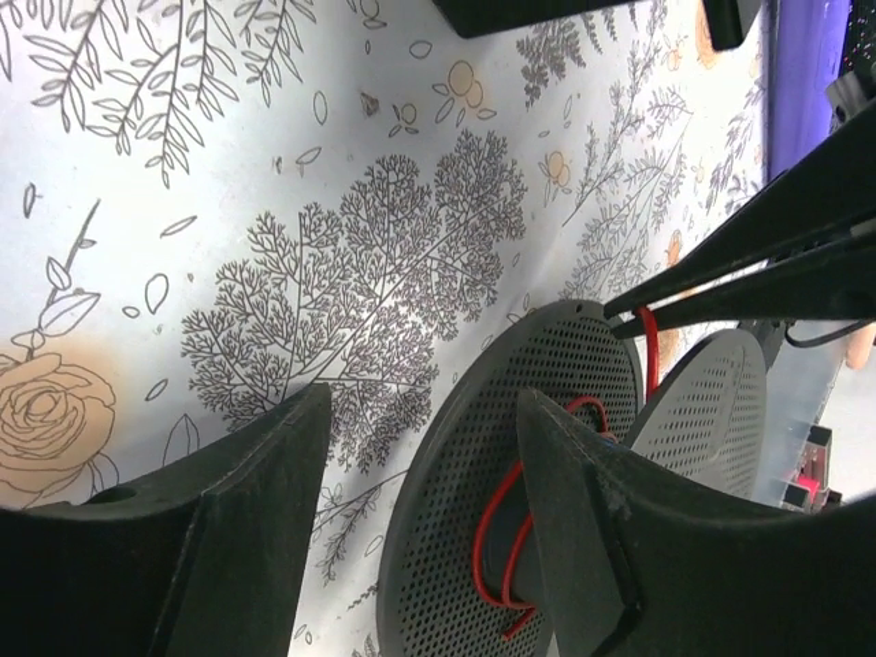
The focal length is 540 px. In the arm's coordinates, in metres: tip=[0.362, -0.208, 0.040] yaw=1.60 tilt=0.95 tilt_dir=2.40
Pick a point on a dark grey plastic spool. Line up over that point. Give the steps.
Dark grey plastic spool: pixel (561, 352)
Where the gripper would land: (371, 378)
Offset right in the picture ≈ 0.103 m
Offset up in the picture ≈ -0.011 m, after correcting for the viewing angle (in raw pixels, the point is above the landing spot)
Picture right, in the arm's axes = (cos(yaw), sin(yaw)) = (cos(1.60), sin(1.60)) = (-0.029, 1.000)
Picture up, in the arm's axes = (-sin(yaw), cos(yaw)) = (-1.000, -0.029)
Move = offset right × picture right + offset up × picture up = 0.103 × (-0.029, 1.000) + (-0.011) × (-1.000, -0.029) = (0.008, 0.103) m
New position = tip + move = (0.362, -0.208) + (0.008, 0.103) = (0.370, -0.105) m
Distance to move = √(0.008² + 0.103²) = 0.103 m
Lined up before moving (within 0.02 m)? 0.103 ≥ 0.02, so no
